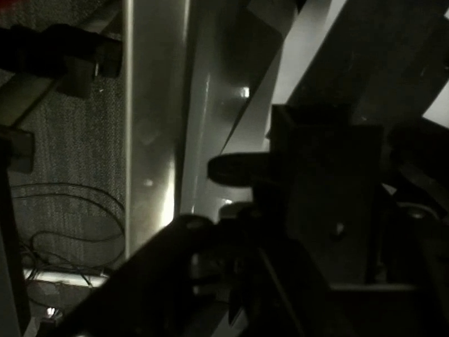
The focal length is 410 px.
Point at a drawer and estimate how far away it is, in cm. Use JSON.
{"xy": [161, 91], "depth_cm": 11.4}
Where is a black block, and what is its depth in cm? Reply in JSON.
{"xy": [334, 175], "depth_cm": 13.4}
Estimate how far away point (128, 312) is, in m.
0.086
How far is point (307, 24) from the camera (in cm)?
17.1
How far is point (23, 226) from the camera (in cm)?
118.2
